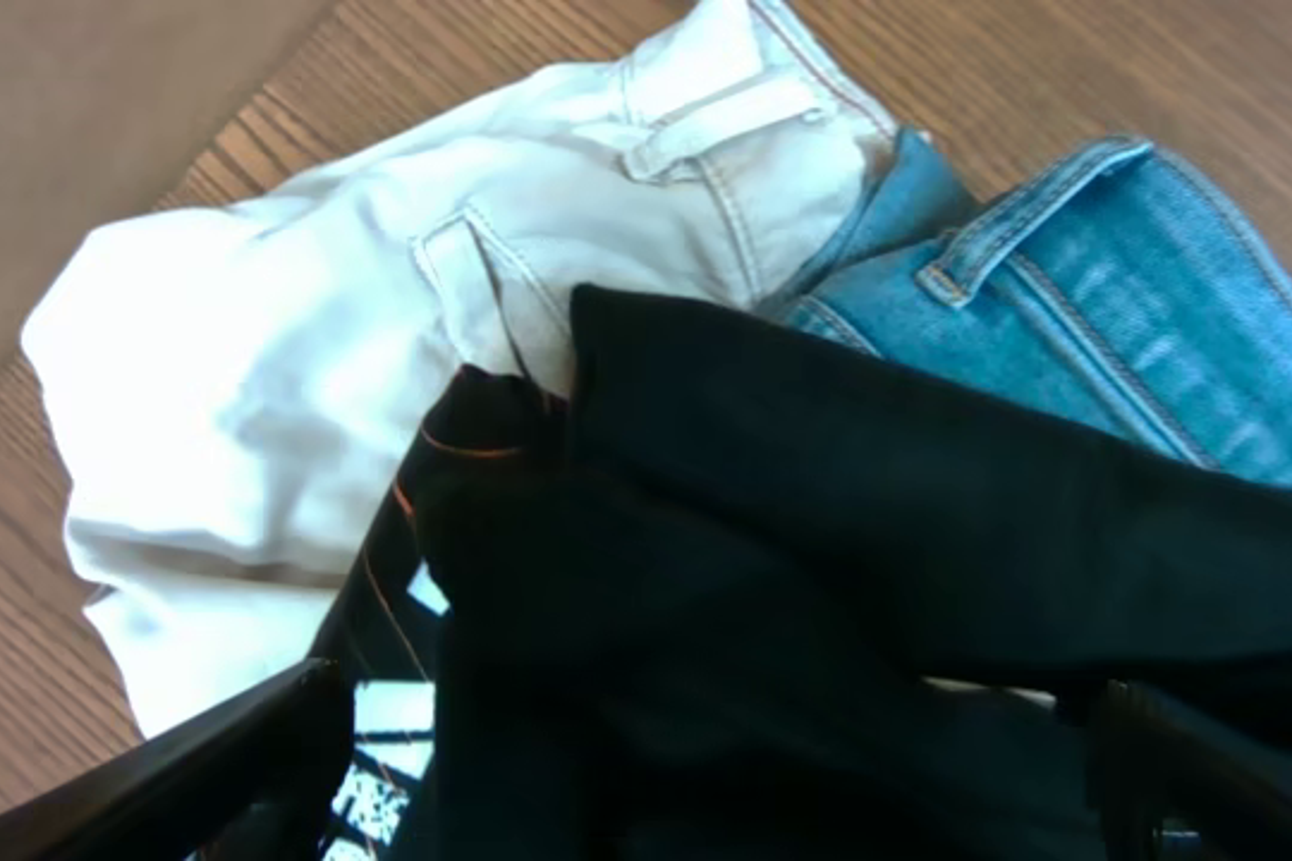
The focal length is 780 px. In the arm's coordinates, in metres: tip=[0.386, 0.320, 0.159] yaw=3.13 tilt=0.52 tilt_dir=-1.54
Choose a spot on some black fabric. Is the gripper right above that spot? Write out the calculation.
Black fabric: pixel (800, 529)
Where the gripper would land: (722, 651)
Offset right in the image: about 0.013 m
Offset up in the image: about 0.019 m
Image right, in the arm's axes = (cos(yaw), sin(yaw)) = (cos(3.13), sin(3.13)) = (-1.000, 0.012)
Image up, in the arm's axes = (-sin(yaw), cos(yaw)) = (-0.012, -1.000)
Move = offset right * image right + offset up * image up = 0.013 * (-1.000, 0.012) + 0.019 * (-0.012, -1.000) = (-0.013, -0.019) m
New position = tip + move = (0.386, 0.320) + (-0.013, -0.019) = (0.373, 0.301) m
Distance to move = sqrt((-0.013)^2 + (-0.019)^2) = 0.023 m
Lined up (within 0.02 m)? 0.023 >= 0.02, so no
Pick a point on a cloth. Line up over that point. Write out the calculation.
Cloth: pixel (252, 336)
Where the gripper would land: (722, 651)
Offset right in the image: about -0.126 m
Offset up in the image: about 0.065 m
Image right, in the arm's axes = (cos(yaw), sin(yaw)) = (cos(3.13), sin(3.13)) = (-1.000, 0.012)
Image up, in the arm's axes = (-sin(yaw), cos(yaw)) = (-0.012, -1.000)
Move = offset right * image right + offset up * image up = -0.126 * (-1.000, 0.012) + 0.065 * (-0.012, -1.000) = (0.125, -0.067) m
New position = tip + move = (0.386, 0.320) + (0.125, -0.067) = (0.511, 0.253) m
Distance to move = sqrt(0.125^2 + (-0.067)^2) = 0.142 m
Lined up before moving (within 0.02 m)? 0.142 >= 0.02, so no
